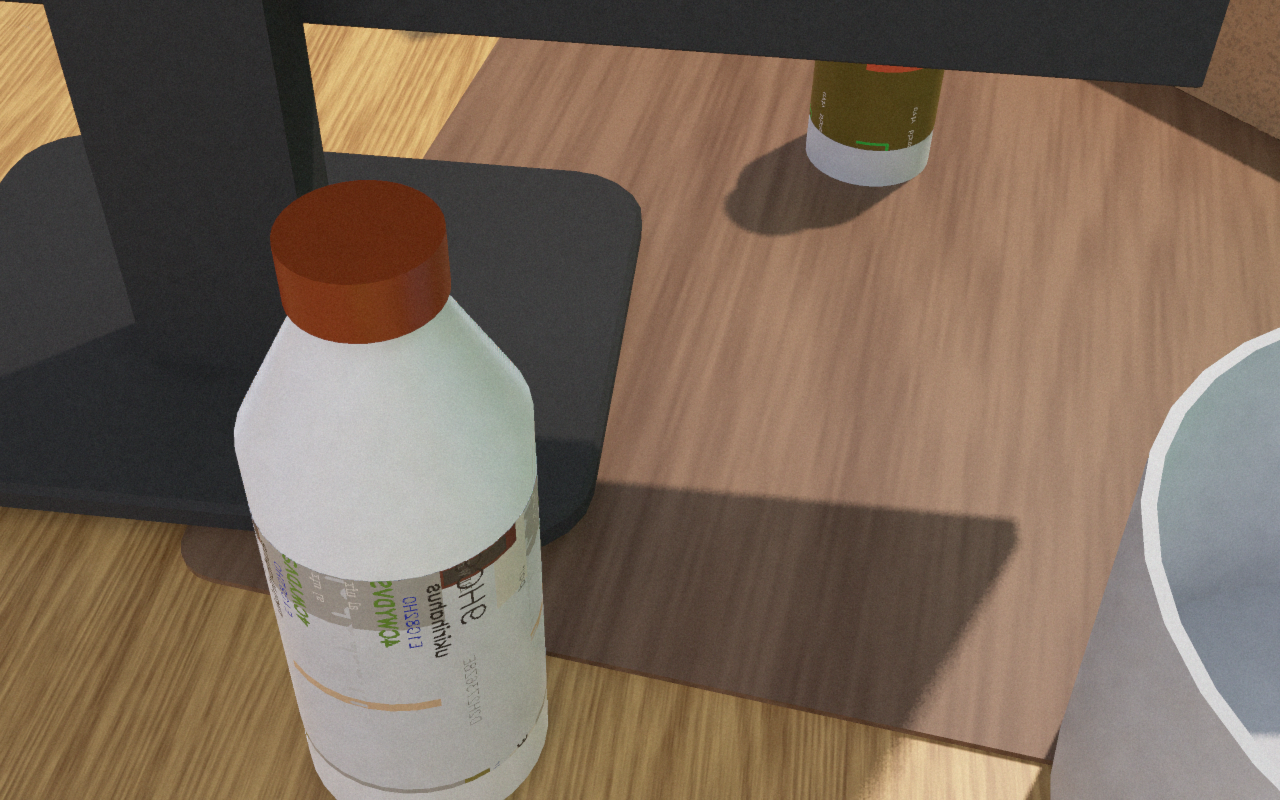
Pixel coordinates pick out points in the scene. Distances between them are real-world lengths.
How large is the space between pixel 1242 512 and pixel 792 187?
212mm

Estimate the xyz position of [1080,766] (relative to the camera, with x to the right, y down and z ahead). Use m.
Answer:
(0.094, 0.078, 0.312)

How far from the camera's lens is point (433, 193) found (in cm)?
49.5

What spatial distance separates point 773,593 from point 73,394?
0.684 feet

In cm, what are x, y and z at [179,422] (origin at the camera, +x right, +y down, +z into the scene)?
(-13.0, 0.6, 41.3)

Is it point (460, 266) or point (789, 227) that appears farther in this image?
point (789, 227)

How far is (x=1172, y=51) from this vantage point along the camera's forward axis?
1.169 ft

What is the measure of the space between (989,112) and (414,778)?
35.6cm

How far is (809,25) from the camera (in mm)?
362

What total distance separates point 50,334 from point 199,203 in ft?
0.28

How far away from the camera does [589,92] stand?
56.1 cm

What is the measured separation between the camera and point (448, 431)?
26.2 cm

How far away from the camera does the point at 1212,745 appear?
0.817 ft

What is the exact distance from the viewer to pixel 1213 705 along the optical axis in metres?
0.25

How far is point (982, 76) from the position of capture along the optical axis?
0.57 m

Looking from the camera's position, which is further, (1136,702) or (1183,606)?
(1183,606)

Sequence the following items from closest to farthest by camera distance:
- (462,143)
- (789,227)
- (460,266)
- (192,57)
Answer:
(192,57) → (460,266) → (789,227) → (462,143)
